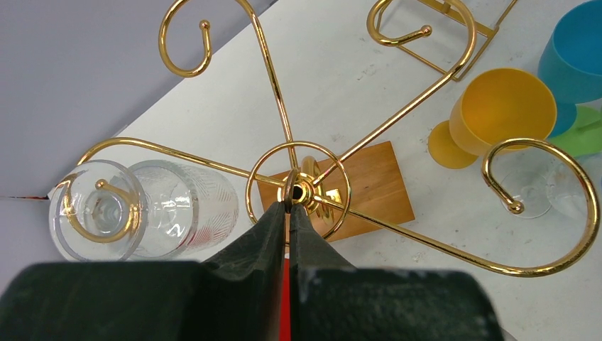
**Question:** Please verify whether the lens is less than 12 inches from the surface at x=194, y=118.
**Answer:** no

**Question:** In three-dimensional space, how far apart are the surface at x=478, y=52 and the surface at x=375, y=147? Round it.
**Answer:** The Euclidean distance from the surface at x=478, y=52 to the surface at x=375, y=147 measures 8 inches.

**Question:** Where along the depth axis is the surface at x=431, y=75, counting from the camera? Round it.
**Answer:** The surface at x=431, y=75 lies at roughly 19 inches from the camera.

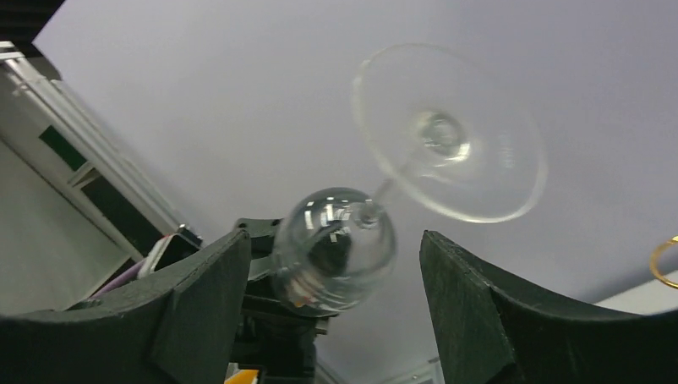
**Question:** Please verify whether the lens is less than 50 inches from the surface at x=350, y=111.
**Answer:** yes

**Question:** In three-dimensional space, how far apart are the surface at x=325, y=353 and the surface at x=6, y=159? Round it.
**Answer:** The Euclidean distance from the surface at x=325, y=353 to the surface at x=6, y=159 measures 120 inches.

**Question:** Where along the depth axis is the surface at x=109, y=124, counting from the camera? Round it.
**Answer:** The surface at x=109, y=124 lies at roughly 25 inches from the camera.

